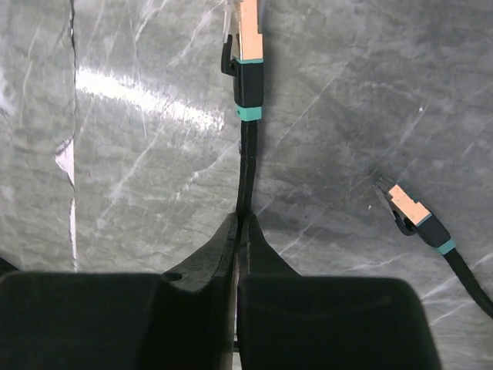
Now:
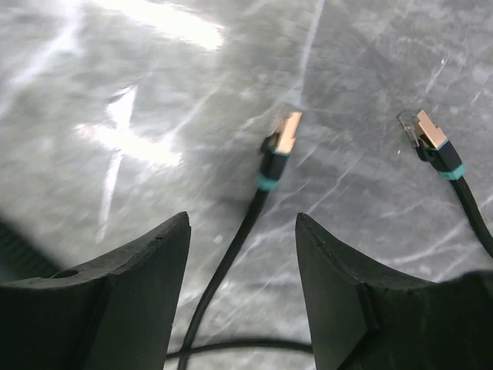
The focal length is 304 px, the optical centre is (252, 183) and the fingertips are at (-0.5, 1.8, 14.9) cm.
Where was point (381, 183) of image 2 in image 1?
[351, 237]
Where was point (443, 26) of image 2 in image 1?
[420, 67]
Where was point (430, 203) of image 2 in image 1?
[410, 258]
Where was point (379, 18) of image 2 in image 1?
[333, 61]
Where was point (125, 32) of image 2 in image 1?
[49, 88]
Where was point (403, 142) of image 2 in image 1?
[374, 197]
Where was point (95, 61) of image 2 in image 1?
[29, 117]
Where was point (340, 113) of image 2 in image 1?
[295, 167]
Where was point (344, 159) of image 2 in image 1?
[305, 212]
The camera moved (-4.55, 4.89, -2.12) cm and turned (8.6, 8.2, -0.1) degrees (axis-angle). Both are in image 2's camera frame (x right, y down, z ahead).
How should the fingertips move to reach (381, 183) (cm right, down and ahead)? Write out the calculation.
Same point in image 1: (351, 237)
Lens distortion: small
With the camera's turn undone = (351, 237) rotated by (-8.6, -8.2, 0.1) degrees = (307, 283)
Shift in y = 283 - 183 = 100 px
Pixels from centre = 283 - 183 = 100 px
Depth = (focal length * move down - pixels from centre * move ahead) / shift = (304 * 4.89 - 100 * (-2.12)) / 100 = (1486.56 - (-212)) / 100 = 1698.56 / 100 = 17.0 cm
Right of the camera = (x - centre x) * depth / focal length = (381 - 252) * 17.0 / 304 = 7.2 cm
Down from the camera = (y - centre y) * depth / focal length = (183 - 183) * 17.0 / 304 = 0.0 cm
Offset = (right, down, depth) - fingertips = (7.2, 0.0, 17.0) - (-0.5, 1.8, 14.9) = (7.7, -1.8, 2.1) cm
Would closing now pinch that exact spot? no
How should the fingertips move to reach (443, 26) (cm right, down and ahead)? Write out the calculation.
Same point in image 1: (420, 67)
Lens distortion: small
With the camera's turn undone = (420, 67) rotated by (-8.6, -8.2, 0.1) degrees = (362, 123)
Shift in y = 123 - 26 = 97 px
Pixels from centre = 123 - 183 = -60 px
Depth = (focal length * move down - pixels from centre * move ahead) / shift = (304 * 4.89 - (-60) * (-2.12)) / 97 = (1486.56 - 127.2) / 97 = 1359.36 / 97 = 14.0 cm
Right of the camera = (x - centre x) * depth / focal length = (443 - 252) * 14.0 / 304 = 8.8 cm
Down from the camera = (y - centre y) * depth / focal length = (26 - 183) * 14.0 / 304 = -7.2 cm
Offset = (right, down, depth) - fingertips = (8.8, -7.2, 14.0) - (-0.5, 1.8, 14.9) = (9.3, -9.0, -0.9) cm
Would closing now pinch that exact spot? no
